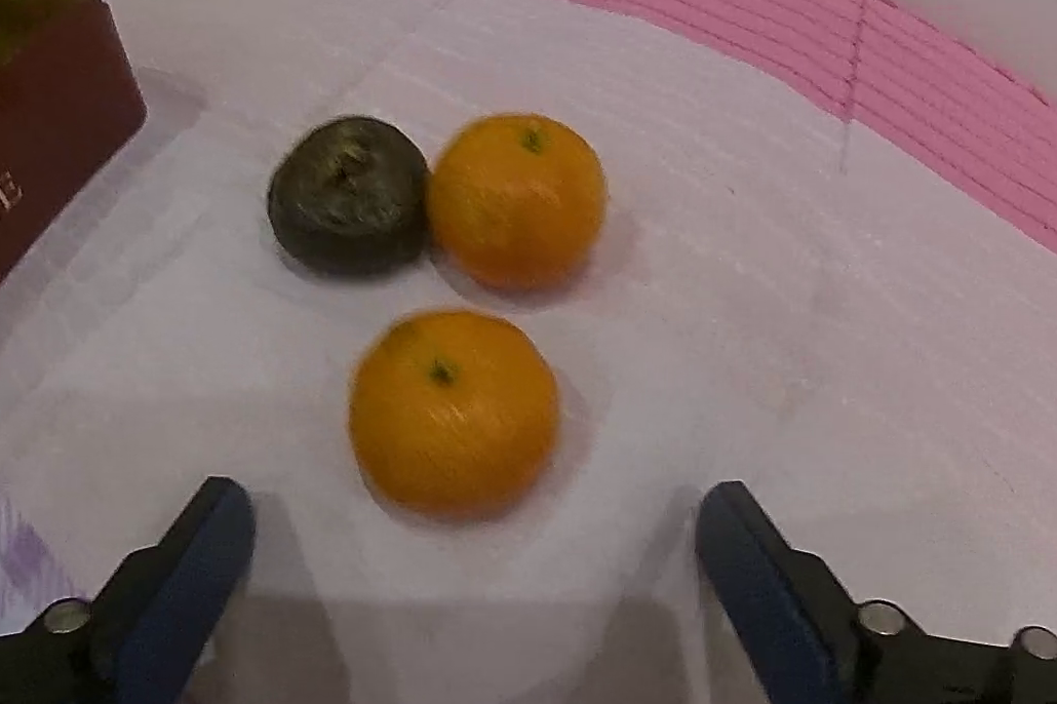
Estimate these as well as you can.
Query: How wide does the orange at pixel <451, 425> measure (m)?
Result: 0.035 m wide.
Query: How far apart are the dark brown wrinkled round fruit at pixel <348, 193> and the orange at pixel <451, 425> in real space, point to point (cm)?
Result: Roughly 6.3 cm in a straight line.
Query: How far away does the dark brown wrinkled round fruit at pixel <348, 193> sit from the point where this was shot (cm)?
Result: Maybe 13.6 cm.
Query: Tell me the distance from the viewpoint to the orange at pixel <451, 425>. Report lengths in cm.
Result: Roughly 9.7 cm.
